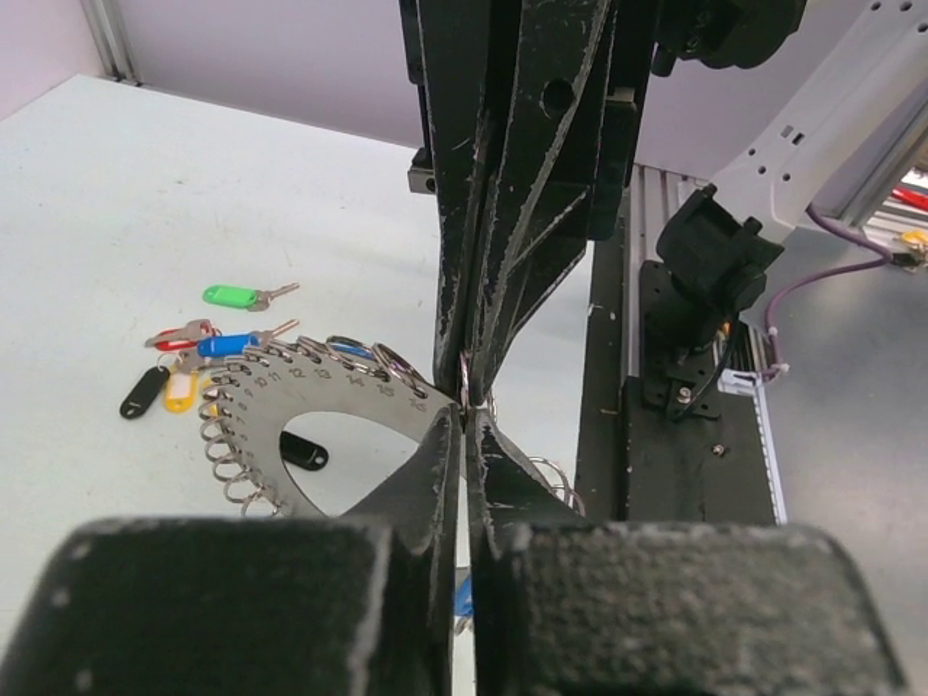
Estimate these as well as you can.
fingers to the black oval-tagged key located at (142, 395) forward along the approach axis (inches)	6.7
the black oval-tagged key located at (142, 395) lateral offset from the jaws (inches)	left: 9.9
